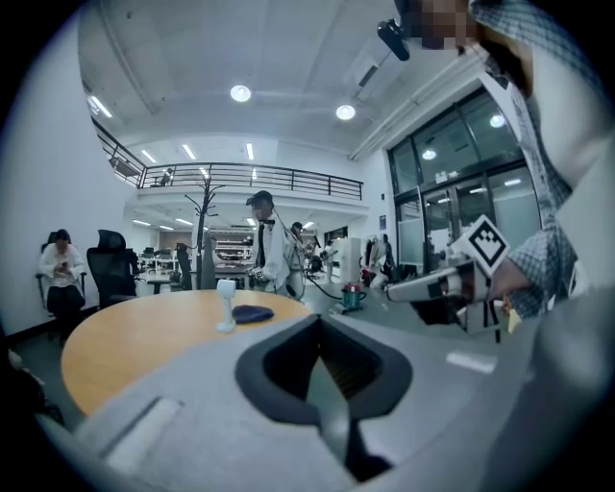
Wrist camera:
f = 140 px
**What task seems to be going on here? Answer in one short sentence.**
Someone seems to be using hand-held grippers near a round table, but the exact task isn't clear.

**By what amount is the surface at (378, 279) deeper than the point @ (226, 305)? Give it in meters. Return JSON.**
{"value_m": 3.22}

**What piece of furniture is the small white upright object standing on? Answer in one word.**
Table

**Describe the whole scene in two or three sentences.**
A wide fisheye view shows a large, bright indoor space with white walls, ceiling lights, an upper level with a railing and tall dark-framed windows. Black gripper jaws are in the foreground, near a round wooden table with a small white object and a dark blue item on it. Several people are around the room, including one seated on the left and one in a dark cap standing beyond the table.

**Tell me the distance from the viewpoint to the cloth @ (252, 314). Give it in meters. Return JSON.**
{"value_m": 0.47}

